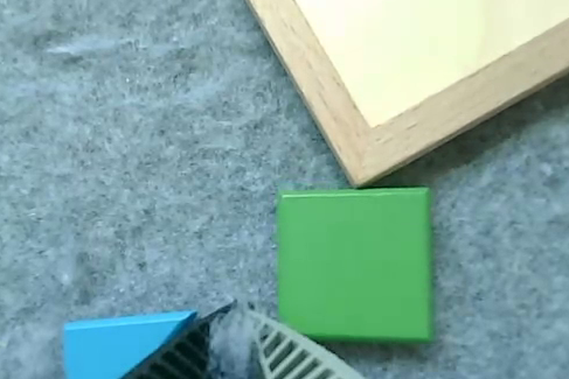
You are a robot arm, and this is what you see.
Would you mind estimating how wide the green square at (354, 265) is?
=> 3.4 cm.
